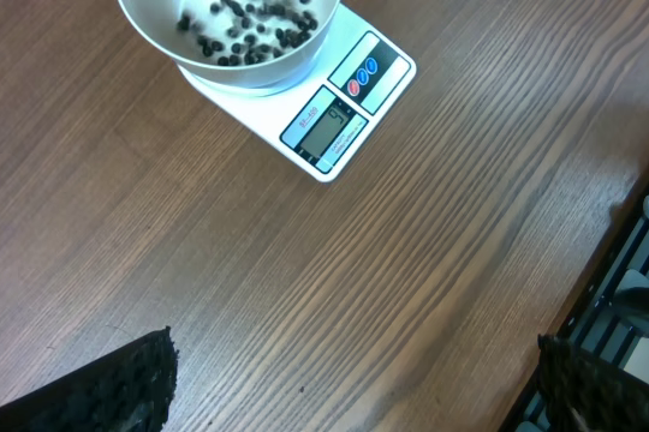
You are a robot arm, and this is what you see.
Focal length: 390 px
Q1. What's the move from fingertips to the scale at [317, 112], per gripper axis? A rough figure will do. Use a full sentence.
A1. Expressed in the hand's own frame, the displacement to the scale is 43 millimeters to the left, 1 millimeter up and 294 millimeters forward.

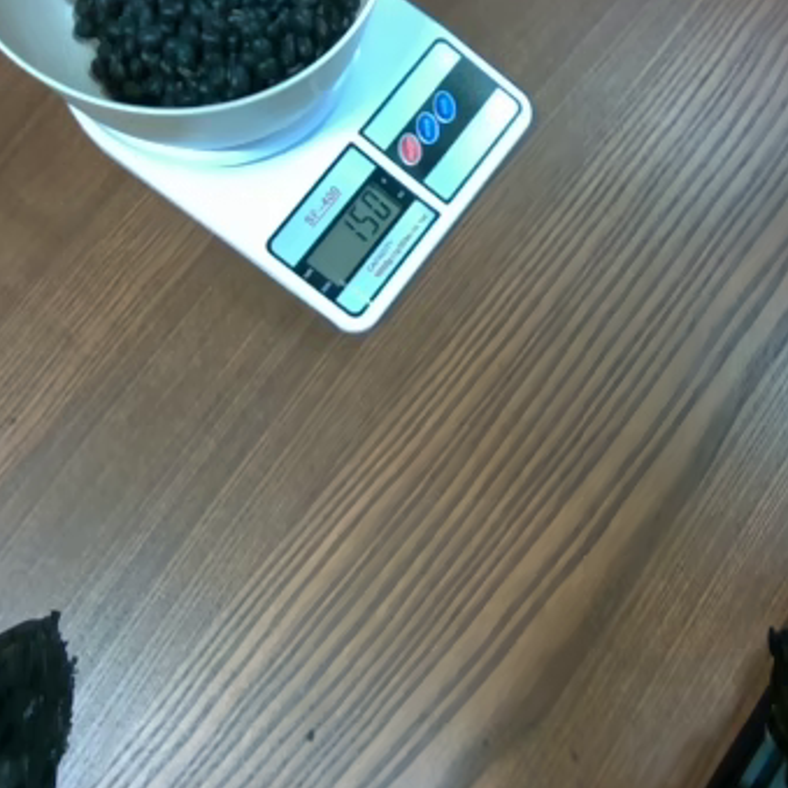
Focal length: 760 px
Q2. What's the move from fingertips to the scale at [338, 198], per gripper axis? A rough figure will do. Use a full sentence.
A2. Expressed in the hand's own frame, the displacement to the scale is 47 millimeters to the left, 1 millimeter up and 291 millimeters forward.

